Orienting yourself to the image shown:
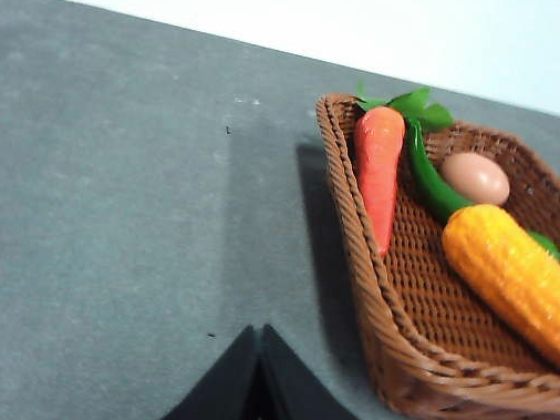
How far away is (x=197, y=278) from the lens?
0.997 feet

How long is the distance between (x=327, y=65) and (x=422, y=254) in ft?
1.379

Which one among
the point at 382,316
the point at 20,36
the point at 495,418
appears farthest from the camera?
the point at 20,36

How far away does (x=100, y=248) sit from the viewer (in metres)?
0.303

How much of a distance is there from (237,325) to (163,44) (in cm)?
44.8

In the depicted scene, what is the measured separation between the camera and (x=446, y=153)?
0.467m

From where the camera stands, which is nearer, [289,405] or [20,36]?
[289,405]

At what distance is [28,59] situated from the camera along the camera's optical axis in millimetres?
490

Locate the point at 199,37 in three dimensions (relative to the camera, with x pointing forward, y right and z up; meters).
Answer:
(0.679, -0.108, 0.233)

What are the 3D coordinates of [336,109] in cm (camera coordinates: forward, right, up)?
(43.2, 4.8, 8.6)

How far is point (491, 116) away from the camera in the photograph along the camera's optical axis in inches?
28.05

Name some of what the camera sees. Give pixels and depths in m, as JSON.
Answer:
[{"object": "basket", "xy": [400, 350], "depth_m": 0.211}, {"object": "green stalk", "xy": [429, 177], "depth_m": 0.421}, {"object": "carrot", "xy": [380, 171], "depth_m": 0.376}, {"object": "corn", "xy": [527, 282], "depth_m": 0.304}, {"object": "pale egg-like ball", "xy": [476, 177], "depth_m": 0.424}]

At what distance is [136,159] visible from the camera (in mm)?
395

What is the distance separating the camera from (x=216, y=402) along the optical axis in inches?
3.31

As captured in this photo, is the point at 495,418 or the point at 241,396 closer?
the point at 241,396

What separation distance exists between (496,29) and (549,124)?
15.8 centimetres

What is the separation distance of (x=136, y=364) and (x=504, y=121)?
0.633 meters

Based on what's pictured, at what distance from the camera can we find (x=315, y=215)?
15.55 inches
